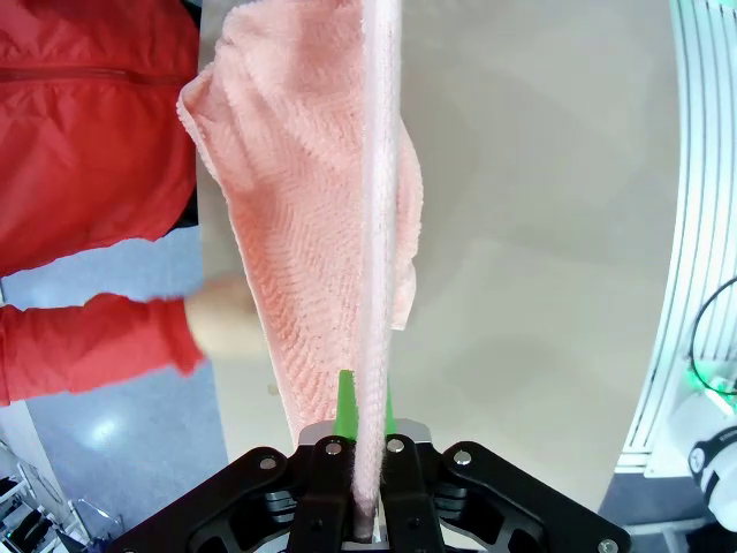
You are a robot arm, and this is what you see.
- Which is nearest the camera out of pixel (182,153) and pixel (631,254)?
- pixel (631,254)
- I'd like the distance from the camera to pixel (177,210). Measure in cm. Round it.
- 57 cm
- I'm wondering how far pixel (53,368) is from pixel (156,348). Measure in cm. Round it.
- 13 cm
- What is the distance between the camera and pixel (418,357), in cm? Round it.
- 51 cm
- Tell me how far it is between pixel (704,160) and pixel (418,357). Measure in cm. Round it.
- 52 cm
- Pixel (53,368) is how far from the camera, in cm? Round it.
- 35 cm
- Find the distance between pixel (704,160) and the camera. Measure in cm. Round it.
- 46 cm
